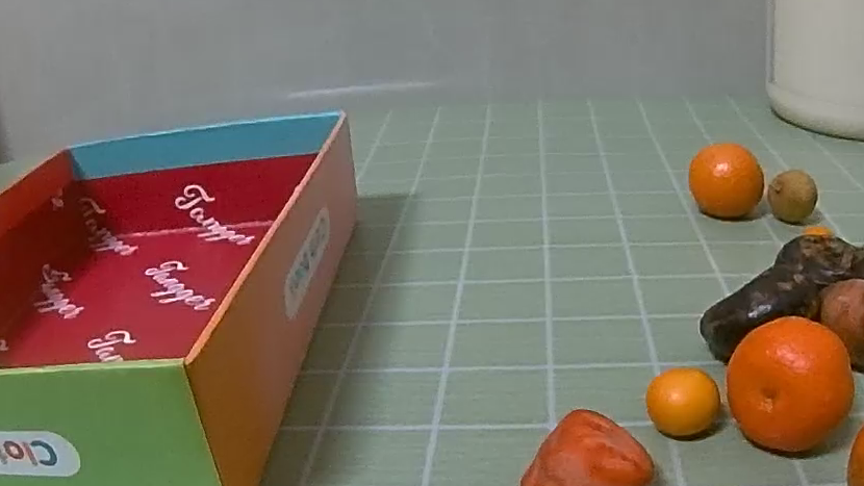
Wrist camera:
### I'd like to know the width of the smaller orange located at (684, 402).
0.024 m.

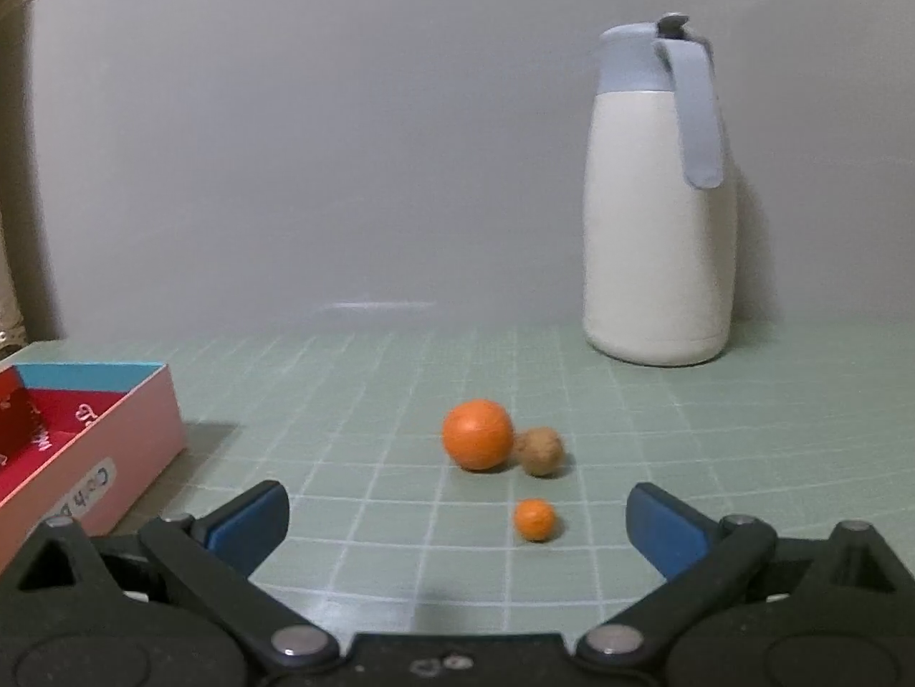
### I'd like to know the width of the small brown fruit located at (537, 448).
0.025 m.

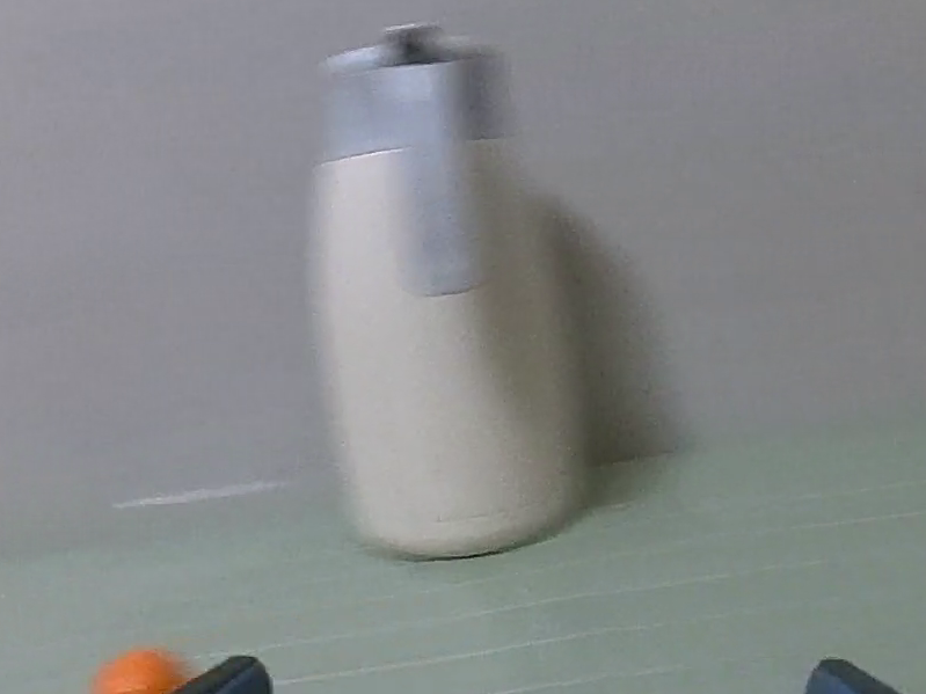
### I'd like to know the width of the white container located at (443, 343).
0.128 m.

